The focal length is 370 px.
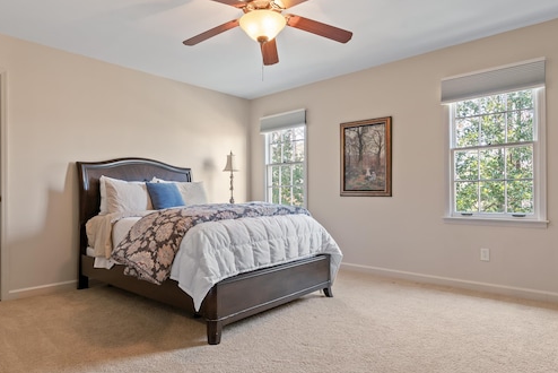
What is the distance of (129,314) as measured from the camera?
2895 mm

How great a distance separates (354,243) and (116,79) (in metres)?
3.43

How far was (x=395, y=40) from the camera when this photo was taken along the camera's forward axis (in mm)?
3719

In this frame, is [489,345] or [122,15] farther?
[122,15]

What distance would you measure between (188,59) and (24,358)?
3.16m

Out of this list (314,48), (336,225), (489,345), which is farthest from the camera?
(336,225)

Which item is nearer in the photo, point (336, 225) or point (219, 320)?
point (219, 320)

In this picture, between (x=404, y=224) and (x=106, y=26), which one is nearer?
(x=106, y=26)

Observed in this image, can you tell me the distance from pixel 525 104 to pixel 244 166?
357 cm

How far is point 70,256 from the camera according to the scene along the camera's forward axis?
3.70 metres

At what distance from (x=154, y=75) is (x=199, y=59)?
0.83 meters

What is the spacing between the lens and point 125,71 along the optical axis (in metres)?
4.23

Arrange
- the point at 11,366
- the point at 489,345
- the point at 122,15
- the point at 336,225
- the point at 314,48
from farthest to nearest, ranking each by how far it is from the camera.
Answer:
the point at 336,225, the point at 314,48, the point at 122,15, the point at 489,345, the point at 11,366

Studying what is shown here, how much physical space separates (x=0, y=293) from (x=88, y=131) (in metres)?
1.79

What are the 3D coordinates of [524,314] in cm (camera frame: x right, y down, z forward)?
(193, 102, 302)

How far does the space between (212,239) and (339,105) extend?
2.97 metres

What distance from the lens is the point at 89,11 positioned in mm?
2948

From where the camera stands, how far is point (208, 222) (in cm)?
258

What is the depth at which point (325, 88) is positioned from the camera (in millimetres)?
4914

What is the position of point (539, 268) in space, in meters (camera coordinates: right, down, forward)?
(2.31, 0.74, 3.43)

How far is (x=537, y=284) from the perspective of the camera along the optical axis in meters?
3.43

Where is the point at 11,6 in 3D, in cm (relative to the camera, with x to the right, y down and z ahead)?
(-212, -143, 281)

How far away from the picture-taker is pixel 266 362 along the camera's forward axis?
2.11 m
